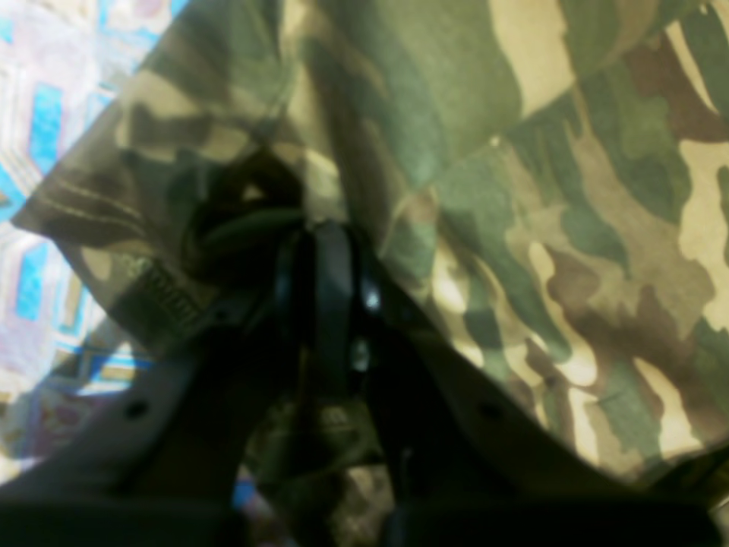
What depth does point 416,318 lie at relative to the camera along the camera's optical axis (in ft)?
0.283

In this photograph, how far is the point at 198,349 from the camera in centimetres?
7.4

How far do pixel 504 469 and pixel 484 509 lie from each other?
0.053ft

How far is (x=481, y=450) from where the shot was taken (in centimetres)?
5.9

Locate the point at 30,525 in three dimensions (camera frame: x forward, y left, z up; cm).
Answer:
(3.5, 3.1, -2.4)

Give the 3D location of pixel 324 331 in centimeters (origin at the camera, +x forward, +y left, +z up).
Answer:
(9.1, 0.9, -1.3)

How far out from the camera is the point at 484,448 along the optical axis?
0.059 metres

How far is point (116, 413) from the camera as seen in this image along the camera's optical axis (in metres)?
0.060

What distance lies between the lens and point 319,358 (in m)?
0.093

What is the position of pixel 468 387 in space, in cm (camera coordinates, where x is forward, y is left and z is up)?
(7.0, -1.7, -1.9)

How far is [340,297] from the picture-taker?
90 millimetres

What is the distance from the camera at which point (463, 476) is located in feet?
0.203

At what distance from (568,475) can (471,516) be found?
0.91 inches

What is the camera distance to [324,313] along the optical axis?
9.1 cm
